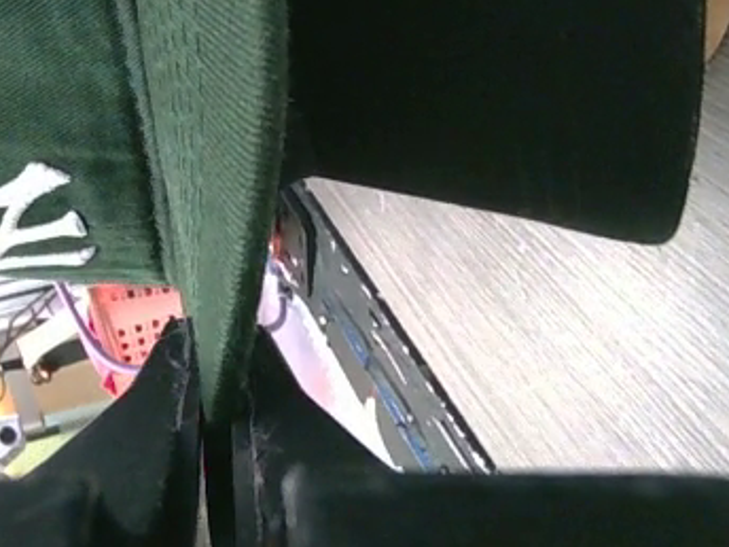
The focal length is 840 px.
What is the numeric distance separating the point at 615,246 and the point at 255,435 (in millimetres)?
210

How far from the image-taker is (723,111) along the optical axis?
0.221 metres

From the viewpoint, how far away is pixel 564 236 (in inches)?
12.00

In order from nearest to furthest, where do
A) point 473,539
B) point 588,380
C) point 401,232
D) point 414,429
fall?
point 473,539 → point 588,380 → point 401,232 → point 414,429

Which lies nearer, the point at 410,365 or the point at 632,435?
the point at 632,435

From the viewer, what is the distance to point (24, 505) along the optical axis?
0.124 ft

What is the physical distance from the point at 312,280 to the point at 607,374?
352 mm

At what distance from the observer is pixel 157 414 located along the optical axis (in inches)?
3.78

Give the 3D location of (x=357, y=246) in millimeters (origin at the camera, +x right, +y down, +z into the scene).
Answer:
(-6, -17, 528)

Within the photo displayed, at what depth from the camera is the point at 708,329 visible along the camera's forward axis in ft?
0.815

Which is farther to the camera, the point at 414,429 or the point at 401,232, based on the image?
the point at 414,429

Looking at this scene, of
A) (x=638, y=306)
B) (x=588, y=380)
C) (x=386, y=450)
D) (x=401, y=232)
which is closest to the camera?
(x=638, y=306)

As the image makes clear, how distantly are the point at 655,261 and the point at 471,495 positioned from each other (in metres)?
0.241

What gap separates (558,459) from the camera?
0.353m

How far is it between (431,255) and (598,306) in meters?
0.134

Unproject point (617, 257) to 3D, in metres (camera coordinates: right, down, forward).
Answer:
(0.079, -0.005, 0.280)

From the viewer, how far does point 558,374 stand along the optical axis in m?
0.335

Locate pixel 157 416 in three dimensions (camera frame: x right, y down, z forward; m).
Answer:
(-0.024, 0.017, 0.095)

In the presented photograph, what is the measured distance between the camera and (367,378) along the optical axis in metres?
0.569

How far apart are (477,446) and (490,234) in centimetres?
12.5

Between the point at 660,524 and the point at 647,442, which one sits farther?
the point at 647,442

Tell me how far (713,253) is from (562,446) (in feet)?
0.429

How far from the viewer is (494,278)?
36.5 cm
